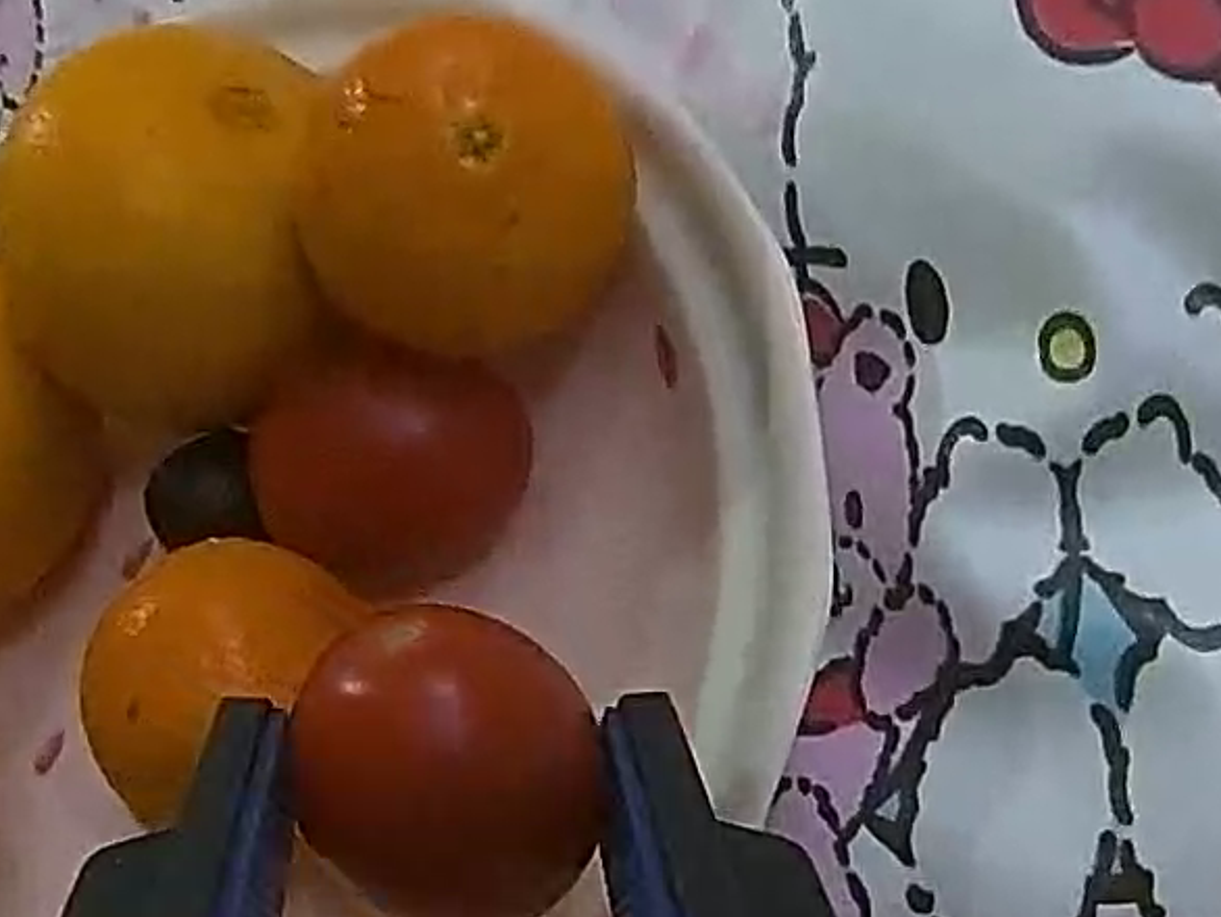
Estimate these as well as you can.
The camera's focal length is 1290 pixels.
Prompt: Suppose a light puff of air blows the dark fruit near 201,486 slightly toward the camera's right. Do the dark fruit near 201,486 and the dark red tomato near 444,751 end up closer together or further apart?
[A] further apart
[B] closer together
Response: B

Prompt: Scanning the photo bottom row first and moving up, which gets encountered later, the dark red tomato near 444,751 or the dark fruit near 201,486?
[A] the dark red tomato
[B] the dark fruit
Response: B

Prompt: To crop the dark red tomato near 444,751 out of this picture while leaving the dark fruit near 201,486 in, which edge, right or left, should the crop come from?
[A] right
[B] left
Response: A

Prompt: With +z pointing forward from the camera, does the dark fruit near 201,486 have the greater z coordinate compared with the dark red tomato near 444,751?
[A] no
[B] yes
Response: B

Prompt: Scrolling through this picture from its lower end, which of the dark fruit near 201,486 or the dark red tomato near 444,751 do you come across first?
[A] the dark red tomato
[B] the dark fruit
Response: A

Prompt: Which would a lidar pulse from the camera bounce back from later: the dark fruit near 201,486 or the dark red tomato near 444,751?
[A] the dark red tomato
[B] the dark fruit
Response: B

